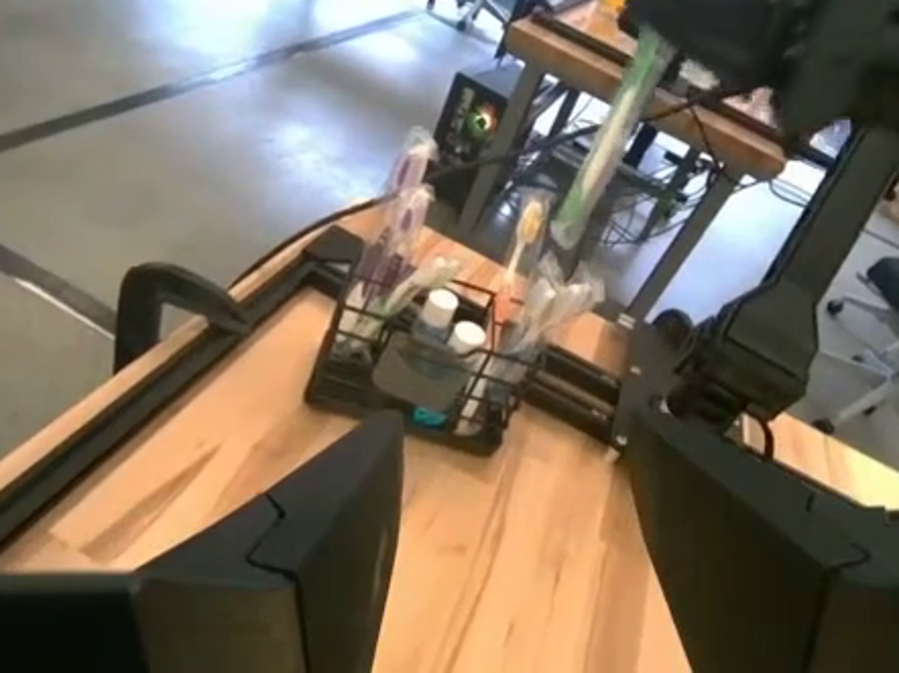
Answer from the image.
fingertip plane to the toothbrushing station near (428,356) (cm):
31.7
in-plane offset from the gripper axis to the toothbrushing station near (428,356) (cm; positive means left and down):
(3.6, 12.6)
